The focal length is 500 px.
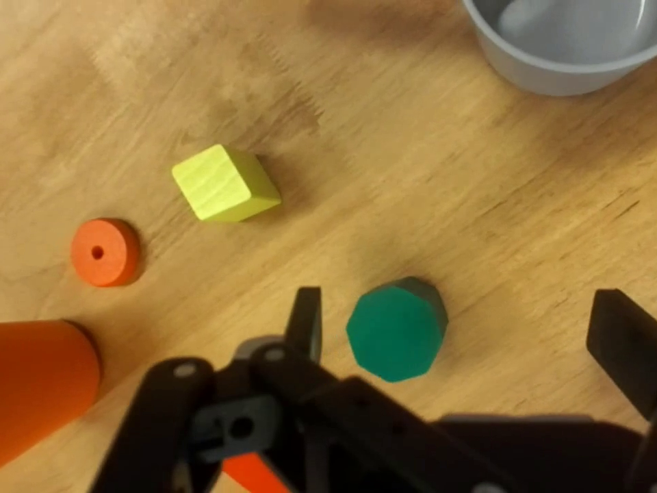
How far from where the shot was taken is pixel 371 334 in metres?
0.199

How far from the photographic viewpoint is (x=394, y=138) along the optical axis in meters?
0.234

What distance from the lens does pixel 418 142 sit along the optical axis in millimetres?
230

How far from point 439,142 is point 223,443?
0.164 meters

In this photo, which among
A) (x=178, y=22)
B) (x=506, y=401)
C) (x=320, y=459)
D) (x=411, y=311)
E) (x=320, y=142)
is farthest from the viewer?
(x=178, y=22)

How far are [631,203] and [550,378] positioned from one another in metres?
0.083

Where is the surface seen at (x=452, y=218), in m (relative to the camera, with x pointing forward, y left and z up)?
(0.226, -0.057, 0.013)

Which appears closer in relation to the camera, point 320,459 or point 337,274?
point 320,459

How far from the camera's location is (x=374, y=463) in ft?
0.260

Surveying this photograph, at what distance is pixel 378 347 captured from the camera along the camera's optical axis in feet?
0.651

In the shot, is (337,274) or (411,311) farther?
(337,274)

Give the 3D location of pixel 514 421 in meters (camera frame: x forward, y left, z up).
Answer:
(0.095, -0.036, -0.034)

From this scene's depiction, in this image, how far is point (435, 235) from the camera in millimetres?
229

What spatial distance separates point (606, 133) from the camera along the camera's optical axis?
0.674ft

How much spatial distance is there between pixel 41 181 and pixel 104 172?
43 millimetres

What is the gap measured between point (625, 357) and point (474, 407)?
0.338 ft

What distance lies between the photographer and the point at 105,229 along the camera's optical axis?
0.274 m

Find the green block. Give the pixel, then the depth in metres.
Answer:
(394, 333), 0.196 metres
